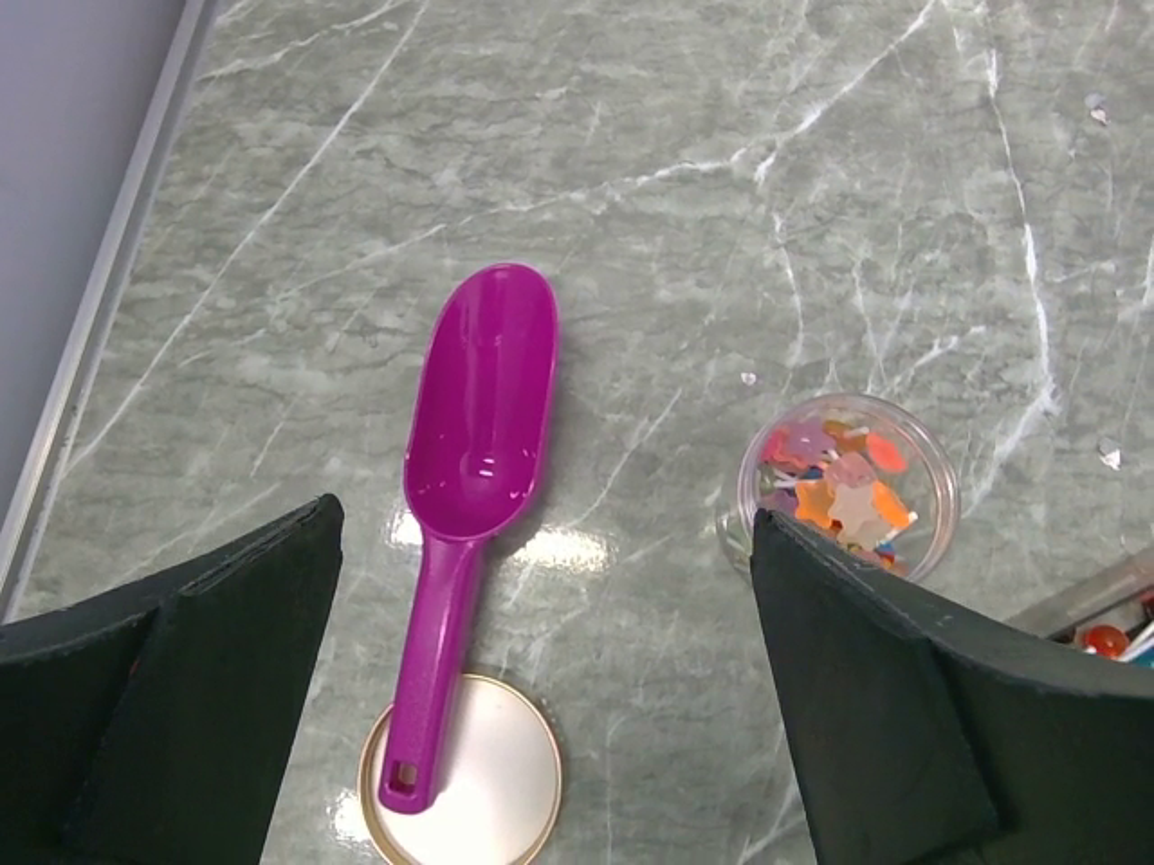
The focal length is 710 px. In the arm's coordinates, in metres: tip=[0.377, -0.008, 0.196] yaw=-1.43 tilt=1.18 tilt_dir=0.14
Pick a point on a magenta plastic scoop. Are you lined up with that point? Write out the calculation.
Magenta plastic scoop: at (478, 437)
Where the gripper would land if it went straight down: (560, 592)
Gap right in the picture ≈ -0.037 m
Gap up in the picture ≈ 0.066 m
Picture right, in the arm's axes = (cos(yaw), sin(yaw)) = (cos(-1.43), sin(-1.43)) = (0.140, -0.990)
Picture up, in the arm's axes = (-sin(yaw), cos(yaw)) = (0.990, 0.140)
Move = gap right × picture right + gap up × picture up = -0.037 × (0.140, -0.990) + 0.066 × (0.990, 0.140) = (0.060, 0.046) m
New position = tip + move = (0.377, -0.008) + (0.060, 0.046) = (0.437, 0.038) m
Length of the move = √(0.060² + 0.046²) = 0.076 m
Lined up (within 0.02 m)? 0.076 ≥ 0.02, so no
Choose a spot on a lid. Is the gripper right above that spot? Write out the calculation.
Lid: at (494, 810)
Where the gripper would land if it went straight down: (560, 592)
Gap right in the picture ≈ -0.026 m
Gap up in the picture ≈ -0.091 m
Picture right, in the arm's axes = (cos(yaw), sin(yaw)) = (cos(-1.43), sin(-1.43)) = (0.140, -0.990)
Picture up, in the arm's axes = (-sin(yaw), cos(yaw)) = (0.990, 0.140)
Move = gap right × picture right + gap up × picture up = -0.026 × (0.140, -0.990) + (-0.091) × (0.990, 0.140) = (-0.094, 0.013) m
New position = tip + move = (0.377, -0.008) + (-0.094, 0.013) = (0.283, 0.005) m
Length of the move = √((-0.094)² + 0.013²) = 0.095 m
Lined up (within 0.02 m)? 0.095 ≥ 0.02, so no
